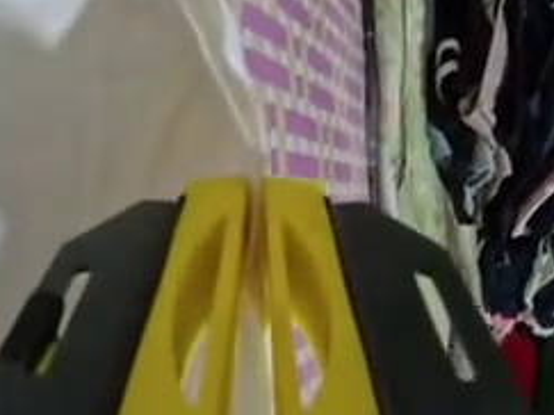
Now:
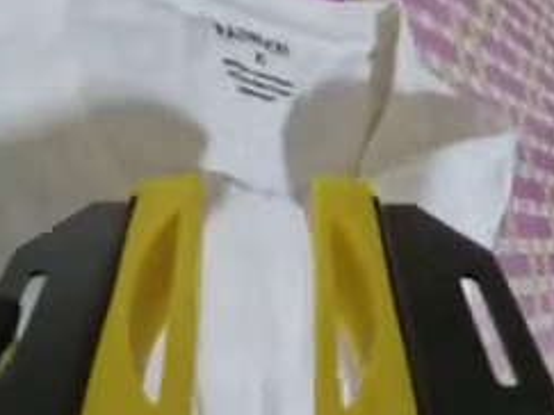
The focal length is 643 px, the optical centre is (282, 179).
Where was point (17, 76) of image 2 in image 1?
out of view
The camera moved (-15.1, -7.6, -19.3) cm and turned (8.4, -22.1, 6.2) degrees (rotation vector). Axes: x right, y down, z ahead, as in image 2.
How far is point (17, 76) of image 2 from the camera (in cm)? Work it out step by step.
Match in image 1: out of view, so can't triangulate
Depth by eye ≈ 20.0 cm
